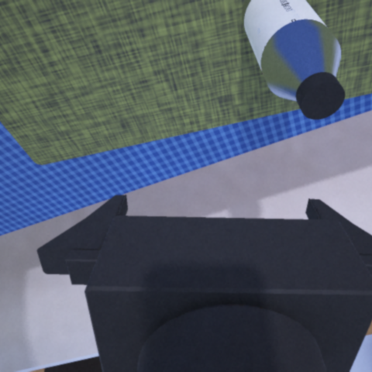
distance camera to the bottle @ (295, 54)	0.229 meters
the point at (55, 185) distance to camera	0.499 meters
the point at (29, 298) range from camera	0.937 meters
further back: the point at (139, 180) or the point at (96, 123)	the point at (139, 180)
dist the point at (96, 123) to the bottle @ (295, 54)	0.268 meters
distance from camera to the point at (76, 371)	1.733 meters
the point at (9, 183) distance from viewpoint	0.491 meters
